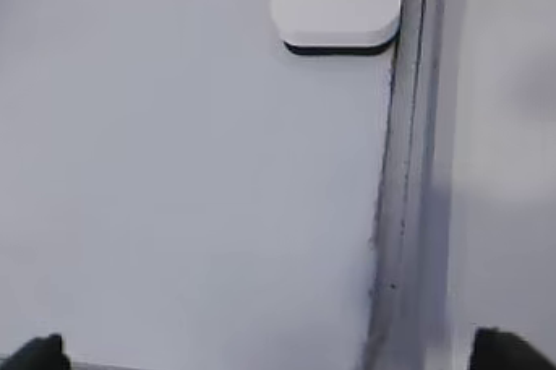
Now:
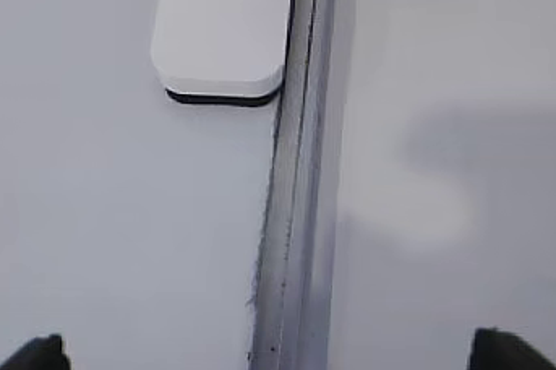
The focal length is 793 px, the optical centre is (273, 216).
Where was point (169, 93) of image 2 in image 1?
[287, 46]
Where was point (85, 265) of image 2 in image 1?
[215, 209]
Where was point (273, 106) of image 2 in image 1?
[388, 54]
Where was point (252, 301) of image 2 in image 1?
[372, 239]
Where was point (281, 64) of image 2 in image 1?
[396, 12]
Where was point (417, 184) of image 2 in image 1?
[534, 126]
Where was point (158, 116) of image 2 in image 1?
[278, 69]
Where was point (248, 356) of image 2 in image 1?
[370, 292]
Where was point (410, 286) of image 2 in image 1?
[528, 226]
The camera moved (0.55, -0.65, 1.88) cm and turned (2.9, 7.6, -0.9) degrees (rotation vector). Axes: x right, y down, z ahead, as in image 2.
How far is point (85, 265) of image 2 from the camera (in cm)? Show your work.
In image 1: (215, 209)
Lens distortion: small
Corrected for the turn = (215, 209) rotated by (-2.9, -7.6, 0.9) degrees = (107, 248)
Disparity in x = 107 − 85 = 22 px
Pixels from centre = 107 − 273 = -166 px
Depth = (focal length × move right − pixels from centre × move ahead) / disparity = (793 × 0.55 − (-166) × 1.88) / 22 = (436.15 − (-312.08)) / 22 = 748.23 / 22 = 34.0 cm
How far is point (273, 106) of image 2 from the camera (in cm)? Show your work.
In image 1: (388, 54)
Lens distortion: small
Corrected for the turn = (388, 54) rotated by (-2.9, -7.6, 0.9) degrees = (284, 98)
Disparity in x = 284 − 273 = 11 px
Pixels from centre = 284 − 273 = 11 px
Depth = (focal length × move right − pixels from centre × move ahead) / disparity = (793 × 0.55 − 11 × 1.88) / 11 = (436.15 − 20.68) / 11 = 415.47 / 11 = 37.8 cm
